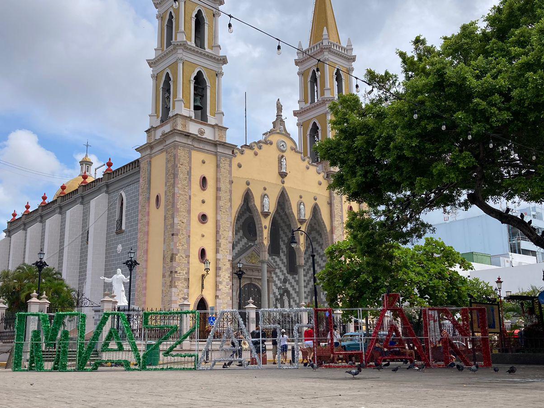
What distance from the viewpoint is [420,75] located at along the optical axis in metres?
14.8

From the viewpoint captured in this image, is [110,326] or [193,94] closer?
[110,326]

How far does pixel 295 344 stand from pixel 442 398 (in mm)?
9527

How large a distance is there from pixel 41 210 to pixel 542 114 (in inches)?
1471

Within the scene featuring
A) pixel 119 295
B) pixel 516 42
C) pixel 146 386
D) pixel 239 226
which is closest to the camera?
pixel 146 386

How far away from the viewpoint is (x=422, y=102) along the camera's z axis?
13.8m

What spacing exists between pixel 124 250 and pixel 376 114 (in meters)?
19.4

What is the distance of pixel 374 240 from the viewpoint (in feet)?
51.4

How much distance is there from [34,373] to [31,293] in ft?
43.8

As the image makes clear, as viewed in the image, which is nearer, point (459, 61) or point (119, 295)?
point (459, 61)

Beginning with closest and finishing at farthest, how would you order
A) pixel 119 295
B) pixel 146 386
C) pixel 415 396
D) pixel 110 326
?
pixel 415 396 → pixel 146 386 → pixel 110 326 → pixel 119 295

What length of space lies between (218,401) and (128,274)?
24196 mm

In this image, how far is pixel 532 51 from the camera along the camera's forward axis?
1247cm

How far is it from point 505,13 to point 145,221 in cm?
1979

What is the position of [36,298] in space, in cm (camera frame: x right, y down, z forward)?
(-865, 346, 2148)

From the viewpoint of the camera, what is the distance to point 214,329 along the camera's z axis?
15.4 meters

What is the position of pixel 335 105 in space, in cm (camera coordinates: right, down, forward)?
(180, -280, 1696)

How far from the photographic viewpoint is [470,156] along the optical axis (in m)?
13.3

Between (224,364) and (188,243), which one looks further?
(188,243)

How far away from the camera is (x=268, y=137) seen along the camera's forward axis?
34150 mm

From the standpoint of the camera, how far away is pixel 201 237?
94.3ft

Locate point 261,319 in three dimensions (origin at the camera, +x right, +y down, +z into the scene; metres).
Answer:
(-0.28, 3.17, 16.27)

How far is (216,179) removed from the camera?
30.2 metres
